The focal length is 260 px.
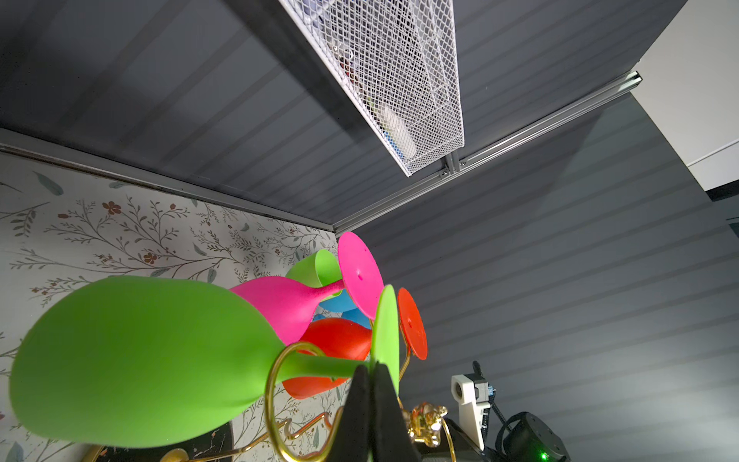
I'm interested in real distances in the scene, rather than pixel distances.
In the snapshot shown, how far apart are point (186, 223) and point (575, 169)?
93.4 centimetres

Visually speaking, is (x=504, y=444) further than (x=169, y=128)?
Yes

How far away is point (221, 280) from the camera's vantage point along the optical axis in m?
0.450

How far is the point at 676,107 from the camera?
0.647 metres

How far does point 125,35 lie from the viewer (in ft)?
0.860

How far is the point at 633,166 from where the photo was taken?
2.194 ft

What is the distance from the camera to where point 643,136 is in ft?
2.190

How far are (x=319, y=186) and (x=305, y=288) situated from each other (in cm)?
46.3

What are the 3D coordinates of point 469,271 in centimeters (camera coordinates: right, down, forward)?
(30.4, 11.4, 79.1)

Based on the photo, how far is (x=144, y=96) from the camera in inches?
12.63

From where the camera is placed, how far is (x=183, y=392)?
11.2 cm

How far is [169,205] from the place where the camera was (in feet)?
1.367

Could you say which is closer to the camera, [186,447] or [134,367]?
[134,367]

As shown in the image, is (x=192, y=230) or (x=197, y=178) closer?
(x=192, y=230)

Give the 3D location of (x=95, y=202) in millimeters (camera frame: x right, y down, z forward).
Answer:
(-353, -35, 332)

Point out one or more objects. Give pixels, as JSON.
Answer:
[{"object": "lime-green plastic wine glass", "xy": [139, 360]}]

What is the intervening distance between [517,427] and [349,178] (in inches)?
22.67

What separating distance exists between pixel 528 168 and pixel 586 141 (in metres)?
0.153
